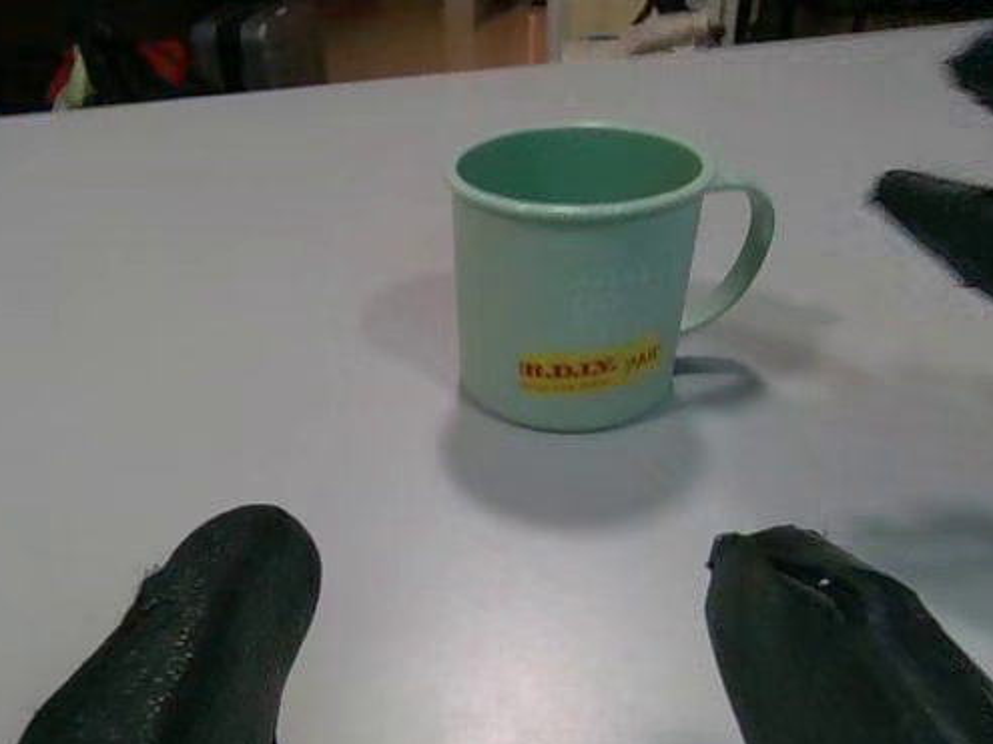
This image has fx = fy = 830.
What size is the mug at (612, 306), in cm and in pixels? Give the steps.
Real size ≈ 10.5 cm
Edges: (612, 127), (612, 428)
Size in the image = 428 - 127 = 301 px
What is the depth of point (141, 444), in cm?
29.7
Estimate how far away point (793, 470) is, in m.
0.269
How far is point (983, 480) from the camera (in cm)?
26.0
